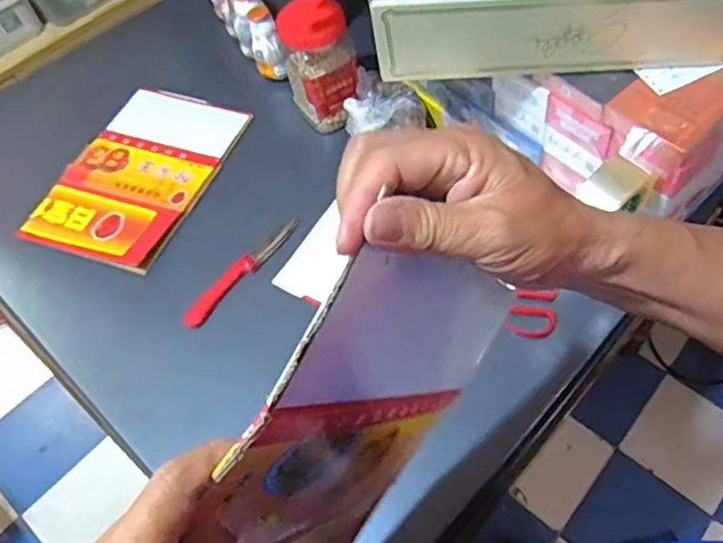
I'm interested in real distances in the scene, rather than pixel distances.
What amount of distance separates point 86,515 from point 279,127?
3.664 ft

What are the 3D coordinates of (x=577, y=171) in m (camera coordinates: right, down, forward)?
(0.277, -0.128, 0.736)

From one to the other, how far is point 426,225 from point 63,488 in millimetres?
1581

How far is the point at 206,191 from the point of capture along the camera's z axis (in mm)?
925

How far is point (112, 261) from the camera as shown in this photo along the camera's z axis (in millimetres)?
851

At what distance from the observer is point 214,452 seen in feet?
0.852

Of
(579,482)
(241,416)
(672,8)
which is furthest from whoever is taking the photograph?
(579,482)

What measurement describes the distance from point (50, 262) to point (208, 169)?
244 millimetres

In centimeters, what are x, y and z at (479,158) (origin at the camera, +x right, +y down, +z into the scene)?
(5.1, -4.8, 25.3)

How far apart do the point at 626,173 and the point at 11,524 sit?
1.505 m

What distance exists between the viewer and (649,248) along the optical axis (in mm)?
279

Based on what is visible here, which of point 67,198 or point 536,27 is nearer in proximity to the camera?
point 536,27

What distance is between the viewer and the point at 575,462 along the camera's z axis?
1346 millimetres

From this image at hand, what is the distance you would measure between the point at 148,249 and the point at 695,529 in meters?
1.243

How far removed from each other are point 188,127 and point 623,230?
2.730ft

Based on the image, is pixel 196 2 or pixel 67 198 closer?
pixel 67 198

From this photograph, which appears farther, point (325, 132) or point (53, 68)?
point (53, 68)

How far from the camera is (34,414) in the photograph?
1611 millimetres

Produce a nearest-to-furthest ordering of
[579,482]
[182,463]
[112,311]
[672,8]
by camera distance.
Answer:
[182,463], [672,8], [112,311], [579,482]

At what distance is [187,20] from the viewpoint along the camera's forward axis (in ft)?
3.816

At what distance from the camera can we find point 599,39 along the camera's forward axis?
2.071 ft

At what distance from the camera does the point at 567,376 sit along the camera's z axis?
0.755 meters

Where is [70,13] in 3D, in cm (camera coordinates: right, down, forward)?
(-66.7, -60.3, 152.8)
